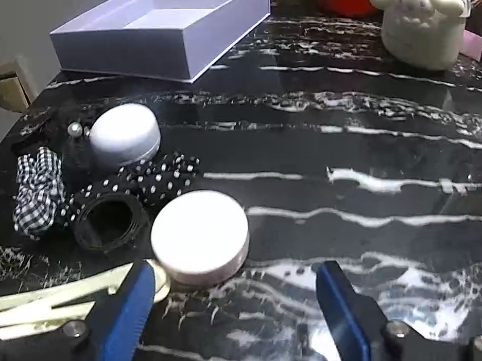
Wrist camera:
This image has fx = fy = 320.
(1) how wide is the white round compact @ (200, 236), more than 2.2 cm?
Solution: yes
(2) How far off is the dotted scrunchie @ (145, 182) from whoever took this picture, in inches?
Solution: The dotted scrunchie @ (145, 182) sits about 7.1 in away.
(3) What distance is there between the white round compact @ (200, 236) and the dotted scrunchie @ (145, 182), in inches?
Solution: They're about 2.0 in apart.
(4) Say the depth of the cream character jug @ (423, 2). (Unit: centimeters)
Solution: Estimated at 22.1 cm.
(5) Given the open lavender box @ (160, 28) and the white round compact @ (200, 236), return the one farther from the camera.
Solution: The open lavender box sits farther back.
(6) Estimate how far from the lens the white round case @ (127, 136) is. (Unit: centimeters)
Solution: Maybe 20.0 cm.
